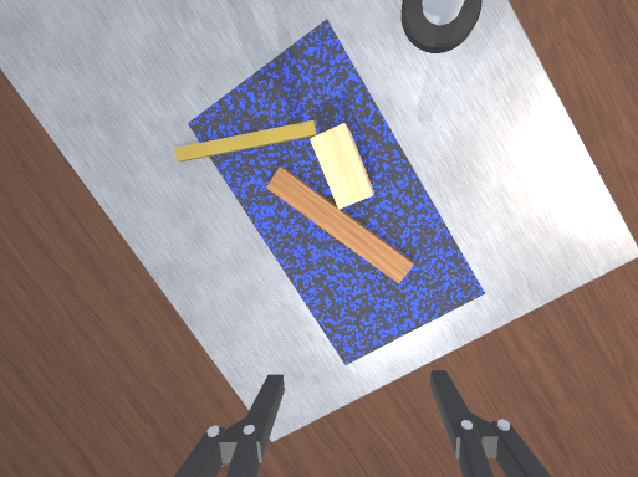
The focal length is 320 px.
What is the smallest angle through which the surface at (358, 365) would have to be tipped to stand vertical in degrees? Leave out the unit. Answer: 90
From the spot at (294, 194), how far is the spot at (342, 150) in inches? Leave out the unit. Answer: 3.9
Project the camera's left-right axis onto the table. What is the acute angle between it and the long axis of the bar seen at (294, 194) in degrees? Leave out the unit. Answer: 35
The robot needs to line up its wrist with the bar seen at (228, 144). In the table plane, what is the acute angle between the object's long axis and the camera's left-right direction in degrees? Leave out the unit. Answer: 11
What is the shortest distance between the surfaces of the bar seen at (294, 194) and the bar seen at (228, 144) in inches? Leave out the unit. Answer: 1.3
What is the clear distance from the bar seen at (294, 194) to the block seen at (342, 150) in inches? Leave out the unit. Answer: 0.3
